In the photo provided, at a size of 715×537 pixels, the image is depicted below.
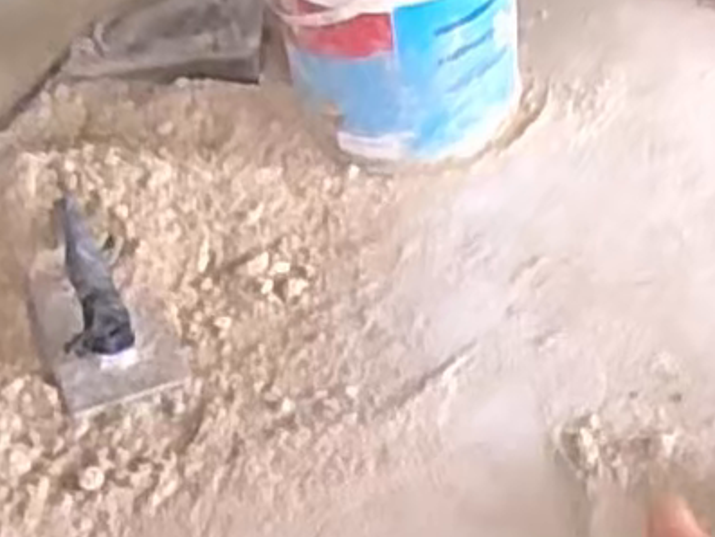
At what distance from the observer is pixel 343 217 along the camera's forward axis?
0.92 m

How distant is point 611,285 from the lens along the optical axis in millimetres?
858

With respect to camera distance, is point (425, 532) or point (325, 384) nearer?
point (425, 532)

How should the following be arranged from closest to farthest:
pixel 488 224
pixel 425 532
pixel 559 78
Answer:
pixel 425 532
pixel 488 224
pixel 559 78

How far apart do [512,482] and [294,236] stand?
25.9cm

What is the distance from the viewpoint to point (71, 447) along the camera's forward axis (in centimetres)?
78.3

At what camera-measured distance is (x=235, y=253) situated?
908mm

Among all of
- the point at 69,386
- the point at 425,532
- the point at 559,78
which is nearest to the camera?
the point at 425,532

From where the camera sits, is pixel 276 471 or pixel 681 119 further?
pixel 681 119

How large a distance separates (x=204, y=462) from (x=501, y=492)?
0.18m

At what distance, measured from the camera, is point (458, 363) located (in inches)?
32.50

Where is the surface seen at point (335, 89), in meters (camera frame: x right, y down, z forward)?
(-0.016, -0.127, 0.901)

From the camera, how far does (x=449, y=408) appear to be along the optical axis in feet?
2.63

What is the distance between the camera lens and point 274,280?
890 mm

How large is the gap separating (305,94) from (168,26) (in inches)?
5.59

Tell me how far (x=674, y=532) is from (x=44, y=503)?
48.9 cm

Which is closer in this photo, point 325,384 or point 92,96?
point 325,384

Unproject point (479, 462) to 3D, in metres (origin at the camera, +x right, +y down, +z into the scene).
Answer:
(0.075, 0.119, 0.771)

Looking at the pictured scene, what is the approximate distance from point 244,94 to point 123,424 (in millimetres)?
314

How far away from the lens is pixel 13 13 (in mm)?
1130

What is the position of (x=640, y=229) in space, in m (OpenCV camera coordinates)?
(0.195, -0.026, 0.884)

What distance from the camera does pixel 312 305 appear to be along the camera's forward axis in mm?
872

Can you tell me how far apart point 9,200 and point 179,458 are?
0.26 m
